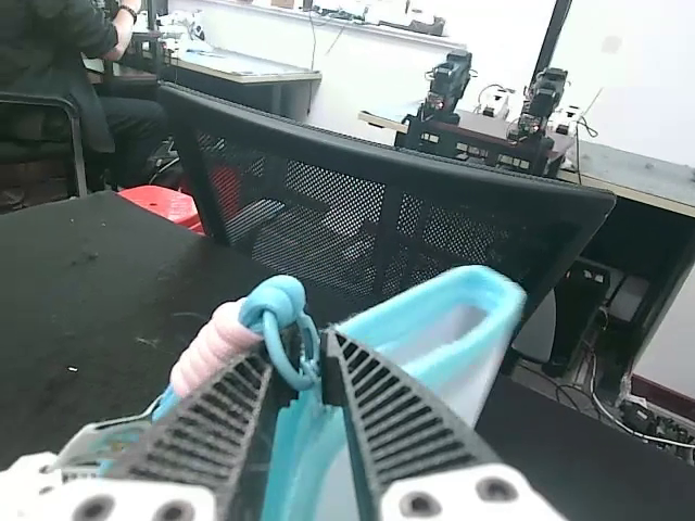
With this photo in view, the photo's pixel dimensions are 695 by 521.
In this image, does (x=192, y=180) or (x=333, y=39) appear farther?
(x=333, y=39)

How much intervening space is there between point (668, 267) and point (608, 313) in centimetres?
24.0

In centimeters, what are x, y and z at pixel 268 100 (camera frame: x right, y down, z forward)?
(-29.8, -63.5, 203.1)

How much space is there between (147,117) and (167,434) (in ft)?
5.63

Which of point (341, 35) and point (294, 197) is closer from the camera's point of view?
point (294, 197)

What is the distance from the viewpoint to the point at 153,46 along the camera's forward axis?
6.036 feet

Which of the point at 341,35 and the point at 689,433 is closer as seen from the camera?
the point at 689,433

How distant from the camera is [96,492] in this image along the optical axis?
0.247 ft

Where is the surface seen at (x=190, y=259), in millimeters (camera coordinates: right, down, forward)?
(-183, 7, 600)

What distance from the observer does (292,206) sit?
0.56 metres

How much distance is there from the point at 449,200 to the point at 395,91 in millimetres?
1577

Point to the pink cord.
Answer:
(212, 347)

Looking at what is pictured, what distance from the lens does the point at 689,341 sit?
1358mm

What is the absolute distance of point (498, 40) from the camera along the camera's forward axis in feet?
5.41

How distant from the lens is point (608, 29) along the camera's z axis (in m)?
1.43

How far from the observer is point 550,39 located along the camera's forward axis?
4.136 feet

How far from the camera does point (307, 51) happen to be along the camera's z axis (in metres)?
2.09

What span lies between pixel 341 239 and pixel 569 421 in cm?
28.8

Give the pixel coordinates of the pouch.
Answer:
(445,319)
